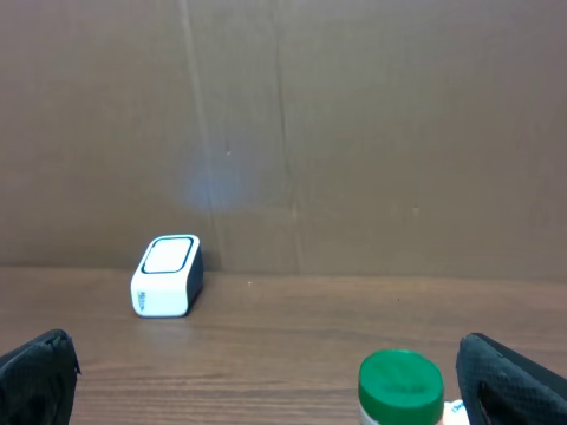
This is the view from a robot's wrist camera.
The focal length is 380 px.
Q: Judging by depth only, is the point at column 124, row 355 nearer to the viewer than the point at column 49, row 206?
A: Yep
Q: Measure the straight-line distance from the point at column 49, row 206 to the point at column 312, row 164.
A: The distance is about 57.7 cm.
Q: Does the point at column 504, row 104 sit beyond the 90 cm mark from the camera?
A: Nope
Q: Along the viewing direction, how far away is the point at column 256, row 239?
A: 67.2 cm, roughly.
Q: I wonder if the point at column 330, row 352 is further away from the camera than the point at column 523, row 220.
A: Nope
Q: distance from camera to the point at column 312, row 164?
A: Estimated at 59.8 cm.
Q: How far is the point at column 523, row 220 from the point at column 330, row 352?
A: It's about 33.3 cm.
